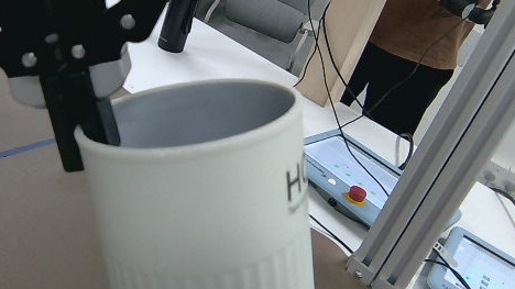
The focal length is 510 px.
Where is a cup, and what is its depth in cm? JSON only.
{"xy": [211, 243], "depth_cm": 18.5}
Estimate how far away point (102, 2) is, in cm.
19.2
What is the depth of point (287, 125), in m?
0.181
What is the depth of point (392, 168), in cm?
103.5
